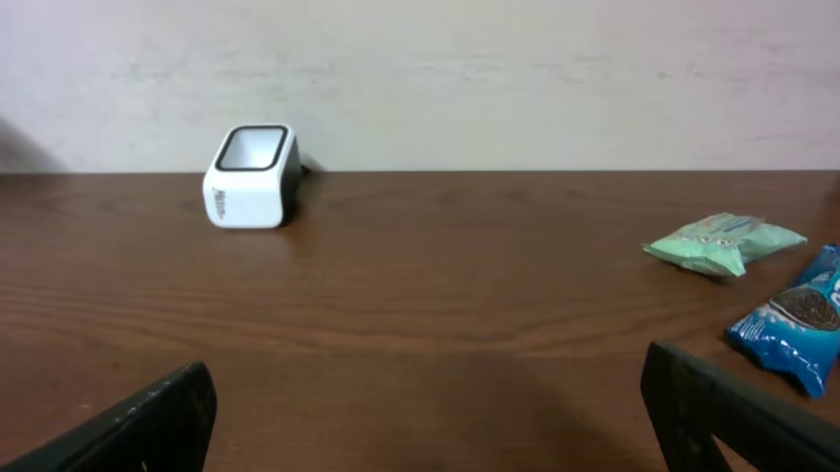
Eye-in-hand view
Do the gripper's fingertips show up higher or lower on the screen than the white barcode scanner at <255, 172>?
The gripper's fingertips are lower in the image.
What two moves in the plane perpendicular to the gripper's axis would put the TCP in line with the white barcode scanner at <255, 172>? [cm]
It's 17.3 centimeters left and 5.6 centimeters down in the gripper's frame.
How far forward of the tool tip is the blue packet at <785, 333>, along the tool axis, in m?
0.165 meters along the approach axis.
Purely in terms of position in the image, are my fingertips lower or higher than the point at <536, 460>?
In the image, the fingertips appear higher than the point at <536, 460>.
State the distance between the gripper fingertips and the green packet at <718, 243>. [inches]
The green packet at <718, 243> is 15.0 inches away.
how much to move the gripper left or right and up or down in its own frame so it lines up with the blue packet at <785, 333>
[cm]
The in-plane displacement from the gripper axis to the blue packet at <785, 333> amounts to 25.2 centimeters right and 11.1 centimeters down.
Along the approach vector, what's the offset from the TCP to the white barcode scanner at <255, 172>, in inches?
Still 14.3 inches.
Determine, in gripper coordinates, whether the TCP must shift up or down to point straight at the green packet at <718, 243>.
In the gripper frame, pointing straight at the green packet at <718, 243> requires the gripper to move down.
